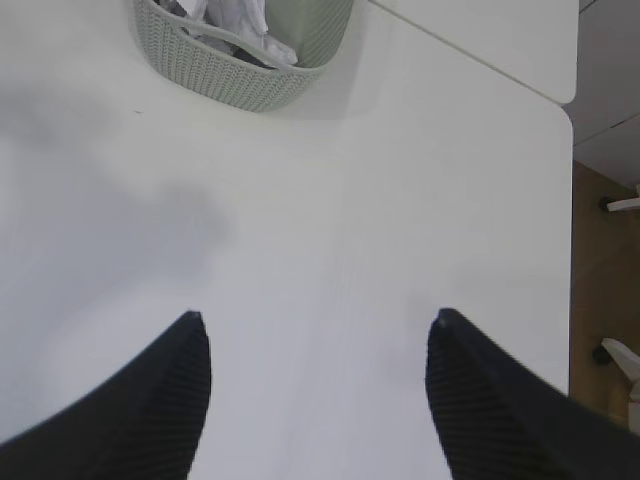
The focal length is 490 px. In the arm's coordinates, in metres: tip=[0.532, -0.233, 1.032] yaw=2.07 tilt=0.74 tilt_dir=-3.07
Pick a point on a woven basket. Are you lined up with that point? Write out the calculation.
Woven basket: pixel (312, 25)
Where the gripper would land if lowered vertically: (182, 335)
Offset right in the image ≈ 0.103 m
Offset up in the image ≈ 0.280 m
Image right, in the arm's axes = (cos(yaw), sin(yaw)) = (cos(2.07), sin(2.07)) = (-0.479, 0.878)
Image up, in the arm's axes = (-sin(yaw), cos(yaw)) = (-0.878, -0.479)
Move = offset right × image right + offset up × image up = 0.103 × (-0.479, 0.878) + 0.280 × (-0.878, -0.479) = (-0.295, -0.044) m
Goal = tip + move = (0.532, -0.233) + (-0.295, -0.044) = (0.237, -0.277) m
Length of the move = √((-0.295)² + (-0.044)²) = 0.298 m
Lined up (within 0.02 m)? 0.298 ≥ 0.02, so no
